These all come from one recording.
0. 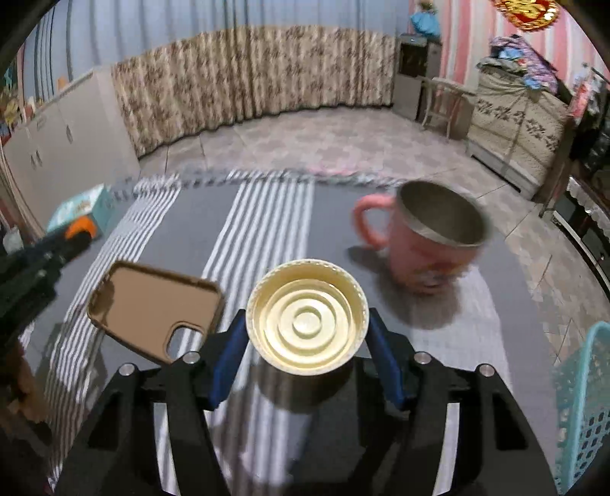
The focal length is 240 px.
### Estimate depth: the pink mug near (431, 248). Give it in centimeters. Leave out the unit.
13.2

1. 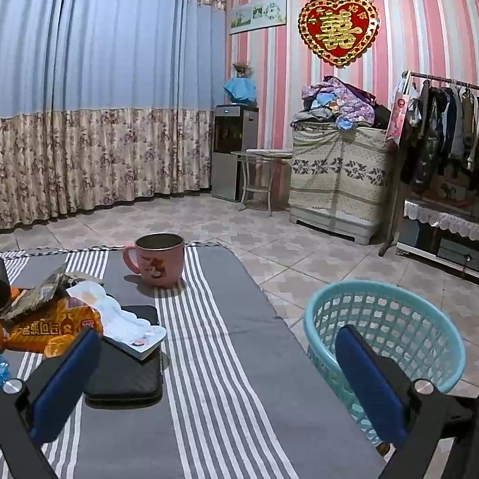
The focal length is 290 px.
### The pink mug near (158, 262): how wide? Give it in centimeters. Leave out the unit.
7.2

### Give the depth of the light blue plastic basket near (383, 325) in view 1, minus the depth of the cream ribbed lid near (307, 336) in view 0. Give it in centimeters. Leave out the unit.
31.5

